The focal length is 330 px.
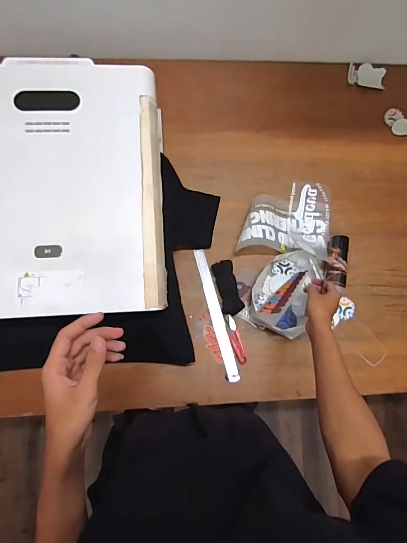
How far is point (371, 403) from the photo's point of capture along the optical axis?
1.505 m

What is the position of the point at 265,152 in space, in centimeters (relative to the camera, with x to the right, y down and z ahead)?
(16.9, -30.7, 91.2)

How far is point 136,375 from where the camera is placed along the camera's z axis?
730 millimetres

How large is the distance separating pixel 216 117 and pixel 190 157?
5.84 inches

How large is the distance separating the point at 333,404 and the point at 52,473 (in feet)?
1.278

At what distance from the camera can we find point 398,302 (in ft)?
2.633

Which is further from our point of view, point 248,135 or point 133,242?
point 248,135

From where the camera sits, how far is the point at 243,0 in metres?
0.950

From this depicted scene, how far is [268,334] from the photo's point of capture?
764 mm

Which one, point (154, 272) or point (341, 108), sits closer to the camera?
point (154, 272)

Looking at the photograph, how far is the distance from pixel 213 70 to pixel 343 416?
0.953 meters

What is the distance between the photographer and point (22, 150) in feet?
2.189

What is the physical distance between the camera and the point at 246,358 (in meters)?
0.743

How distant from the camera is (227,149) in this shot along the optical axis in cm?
90.9

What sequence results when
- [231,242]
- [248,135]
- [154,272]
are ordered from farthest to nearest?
[248,135] → [231,242] → [154,272]

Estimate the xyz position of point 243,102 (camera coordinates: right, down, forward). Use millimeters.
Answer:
(113, -449, 953)

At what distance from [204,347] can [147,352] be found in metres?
0.155

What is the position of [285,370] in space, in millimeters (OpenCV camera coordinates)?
(199, 239, 748)

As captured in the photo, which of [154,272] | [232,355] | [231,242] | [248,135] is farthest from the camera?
[248,135]

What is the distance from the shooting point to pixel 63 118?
69.9 centimetres

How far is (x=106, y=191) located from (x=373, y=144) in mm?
724

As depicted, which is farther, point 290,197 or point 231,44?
point 231,44

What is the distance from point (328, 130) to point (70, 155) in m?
0.674
